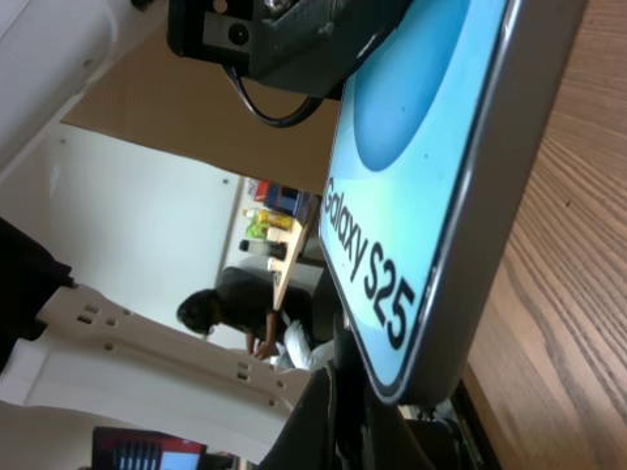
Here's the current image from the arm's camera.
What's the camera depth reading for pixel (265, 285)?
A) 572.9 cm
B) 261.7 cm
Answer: B
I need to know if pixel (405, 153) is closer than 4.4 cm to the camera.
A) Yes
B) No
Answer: B
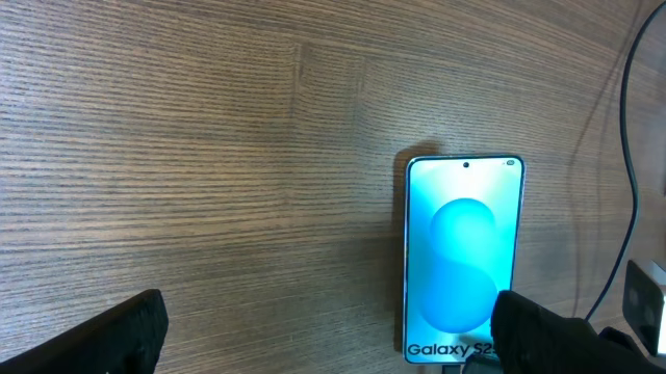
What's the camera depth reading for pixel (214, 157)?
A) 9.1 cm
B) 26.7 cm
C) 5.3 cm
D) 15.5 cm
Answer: D
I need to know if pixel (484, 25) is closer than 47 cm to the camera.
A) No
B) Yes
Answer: B
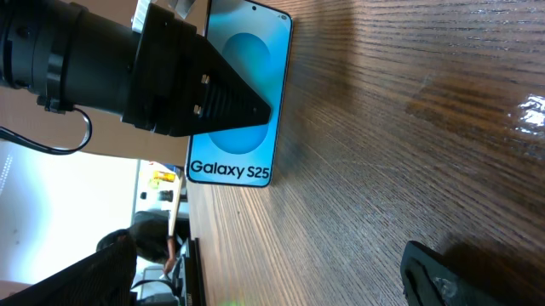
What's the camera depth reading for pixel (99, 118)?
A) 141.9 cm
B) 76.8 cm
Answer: B
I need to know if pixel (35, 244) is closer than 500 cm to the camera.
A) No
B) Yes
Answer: B
